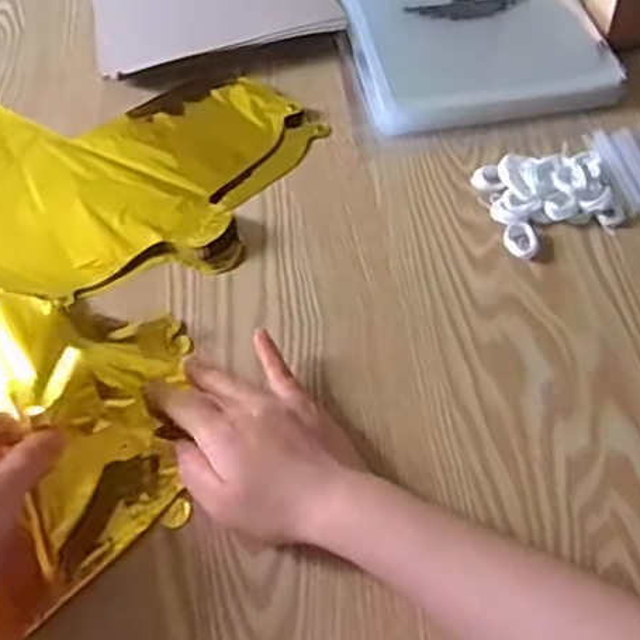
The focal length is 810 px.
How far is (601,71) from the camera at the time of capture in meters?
0.644

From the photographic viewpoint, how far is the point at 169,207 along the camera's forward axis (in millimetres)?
600

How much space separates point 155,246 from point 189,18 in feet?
0.834

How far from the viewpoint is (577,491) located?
1.582 ft

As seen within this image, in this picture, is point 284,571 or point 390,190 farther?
point 390,190

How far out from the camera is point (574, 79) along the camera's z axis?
0.645 meters

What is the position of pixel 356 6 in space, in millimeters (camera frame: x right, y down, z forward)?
(32, -280, 693)

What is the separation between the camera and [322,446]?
1.536ft

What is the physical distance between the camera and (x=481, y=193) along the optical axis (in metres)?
0.600

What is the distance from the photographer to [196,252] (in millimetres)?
583

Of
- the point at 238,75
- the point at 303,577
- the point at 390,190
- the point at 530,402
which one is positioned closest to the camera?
the point at 303,577

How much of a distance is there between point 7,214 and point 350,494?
0.334 metres

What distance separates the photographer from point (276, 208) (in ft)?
1.992

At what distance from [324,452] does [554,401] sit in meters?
0.155

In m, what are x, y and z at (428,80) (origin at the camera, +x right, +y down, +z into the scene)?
(0.090, -0.201, 0.655)

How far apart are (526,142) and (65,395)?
0.392 metres

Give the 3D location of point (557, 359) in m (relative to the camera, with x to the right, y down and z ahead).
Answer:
(0.157, 0.026, 0.528)

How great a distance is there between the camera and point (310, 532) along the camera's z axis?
1.448 feet

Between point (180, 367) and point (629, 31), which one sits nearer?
point (180, 367)

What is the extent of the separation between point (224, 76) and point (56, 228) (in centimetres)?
19.5

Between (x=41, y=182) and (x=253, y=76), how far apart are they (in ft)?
0.628

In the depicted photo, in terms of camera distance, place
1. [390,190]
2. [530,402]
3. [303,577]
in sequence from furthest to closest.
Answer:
[390,190]
[530,402]
[303,577]
